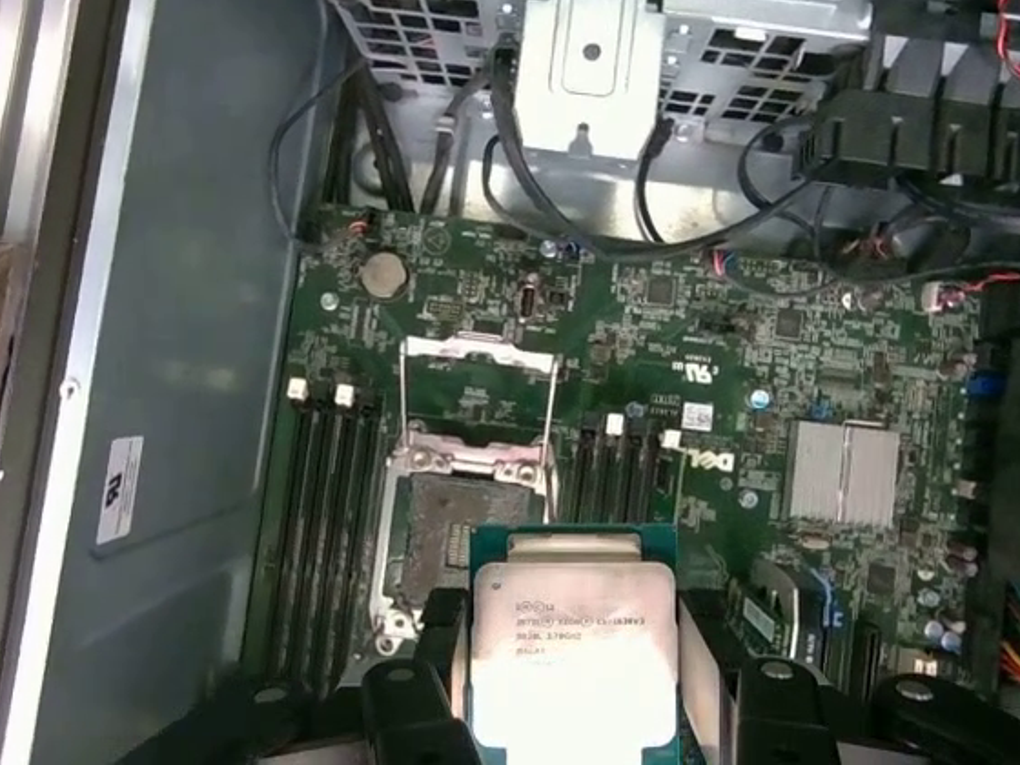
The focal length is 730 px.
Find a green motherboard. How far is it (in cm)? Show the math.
Pixel: (785, 428)
Opposite edges: (271, 443), (957, 507)
Span in pixels = √((957 − 271)² + (507 − 443)²) = 689 px
Actual span ≈ 30.2 cm
Distance from the camera = focal length × actual span / span in pixels = 730 × 30.2 / 689 = 32.0 cm
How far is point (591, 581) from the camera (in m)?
0.154
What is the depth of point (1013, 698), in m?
0.292
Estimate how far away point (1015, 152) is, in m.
0.248
